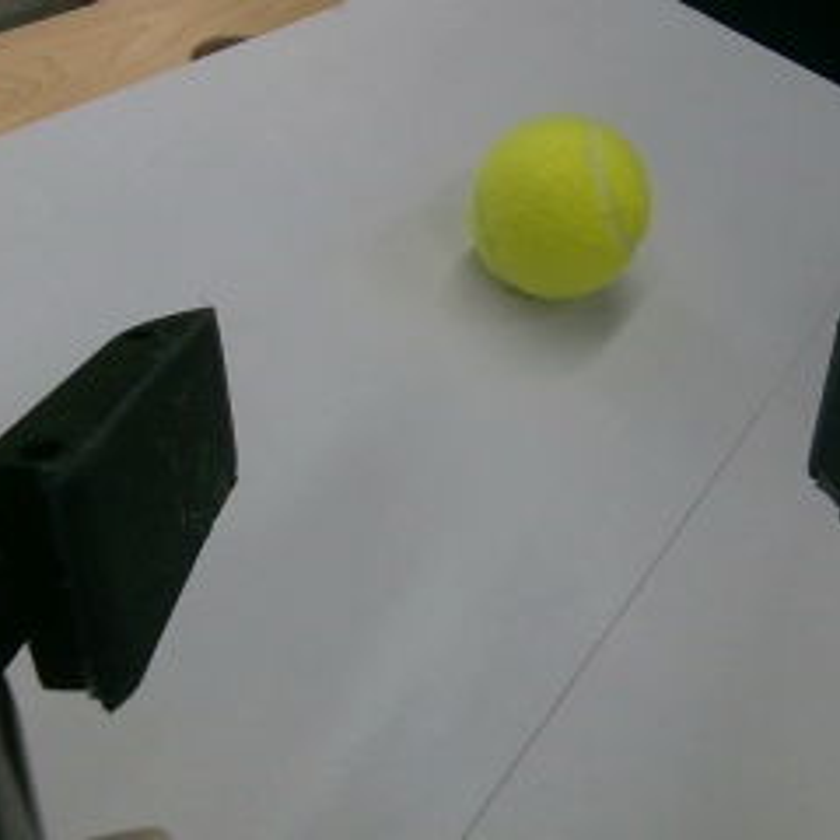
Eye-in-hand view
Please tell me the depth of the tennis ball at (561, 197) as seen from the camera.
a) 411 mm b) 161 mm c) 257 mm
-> c)
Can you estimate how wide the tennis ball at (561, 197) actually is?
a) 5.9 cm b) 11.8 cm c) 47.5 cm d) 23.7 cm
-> a)
